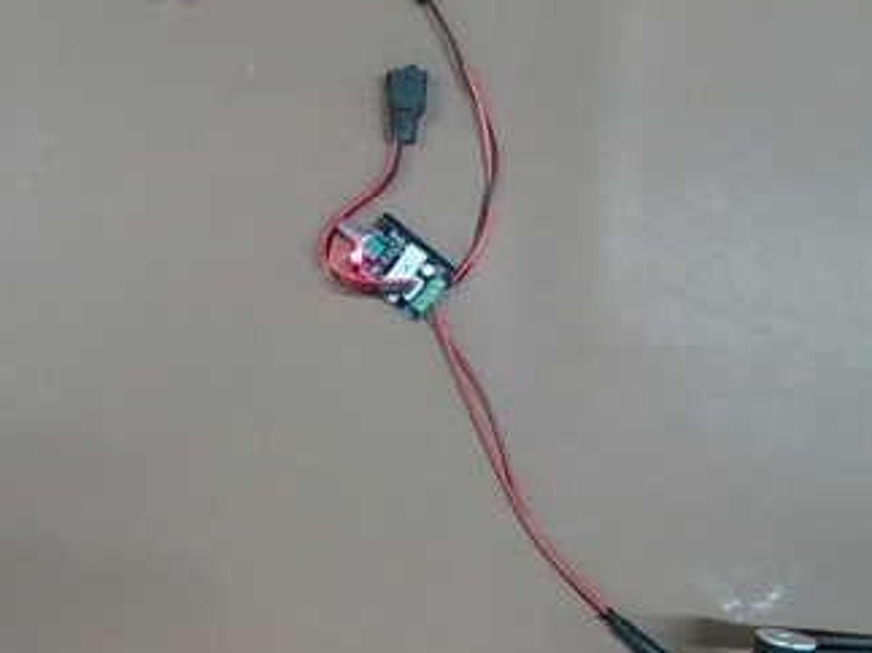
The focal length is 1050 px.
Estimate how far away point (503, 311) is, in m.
0.555
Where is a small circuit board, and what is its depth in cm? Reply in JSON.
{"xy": [390, 254], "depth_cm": 54.3}
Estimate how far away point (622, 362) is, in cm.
55.6
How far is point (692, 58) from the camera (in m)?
0.542
